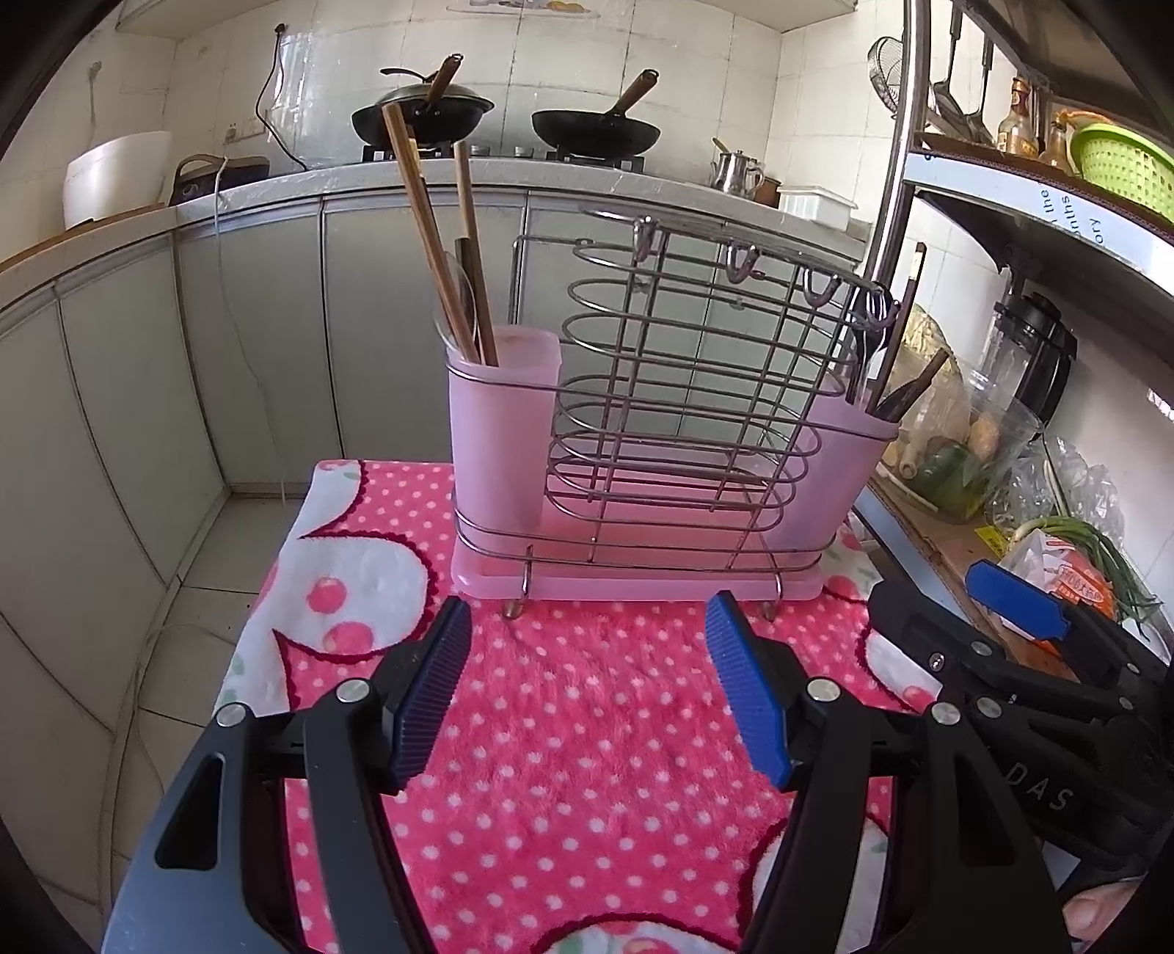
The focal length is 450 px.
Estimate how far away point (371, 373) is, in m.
0.83
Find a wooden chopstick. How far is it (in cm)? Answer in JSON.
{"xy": [442, 263], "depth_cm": 18.2}
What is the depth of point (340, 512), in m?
0.33
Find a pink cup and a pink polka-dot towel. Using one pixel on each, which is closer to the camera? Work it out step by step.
Pink cup: pixel (499, 425), depth ≈ 21.8 cm
Pink polka-dot towel: pixel (588, 806), depth ≈ 18.9 cm
Depths: 18.9 < 21.8
Closer: pink polka-dot towel
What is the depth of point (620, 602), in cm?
30.3
